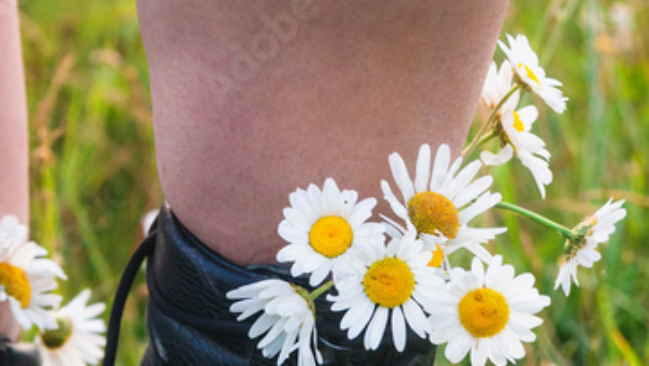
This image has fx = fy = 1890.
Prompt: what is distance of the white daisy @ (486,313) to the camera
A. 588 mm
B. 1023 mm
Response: A. 588 mm

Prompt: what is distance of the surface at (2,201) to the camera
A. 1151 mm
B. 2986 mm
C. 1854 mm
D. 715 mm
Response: D. 715 mm

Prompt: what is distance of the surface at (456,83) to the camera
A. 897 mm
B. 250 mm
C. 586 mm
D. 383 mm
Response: C. 586 mm

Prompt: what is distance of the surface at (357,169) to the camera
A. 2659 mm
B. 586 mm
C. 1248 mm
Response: B. 586 mm

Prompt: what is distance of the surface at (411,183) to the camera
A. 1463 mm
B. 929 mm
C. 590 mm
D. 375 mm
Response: C. 590 mm

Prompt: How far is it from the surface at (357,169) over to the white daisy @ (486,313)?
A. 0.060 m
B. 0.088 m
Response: A. 0.060 m

